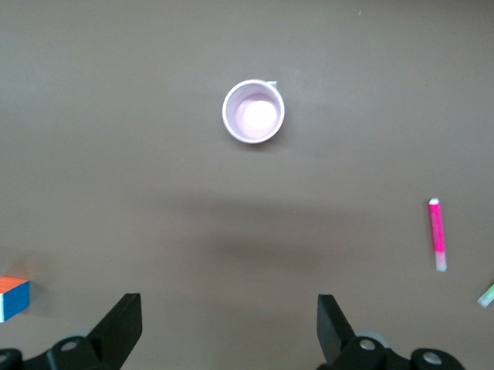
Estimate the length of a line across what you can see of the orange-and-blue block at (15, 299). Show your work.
Actual size ≈ 7.2 cm
Opposite edges: (15, 277), (15, 314)
Apparent size = 314 - 277 = 37 px
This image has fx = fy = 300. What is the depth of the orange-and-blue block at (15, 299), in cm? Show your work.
Depth = focal length * actual size / apparent size = 300 * 7.2 / 37 = 58.4 cm
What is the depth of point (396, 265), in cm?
54.5
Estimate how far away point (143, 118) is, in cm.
54.2
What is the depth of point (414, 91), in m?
0.496
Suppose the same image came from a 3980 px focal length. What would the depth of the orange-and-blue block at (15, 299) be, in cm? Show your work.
Depth = focal length * actual size / apparent size = 3980 * 7.2 / 37 = 774.5 cm
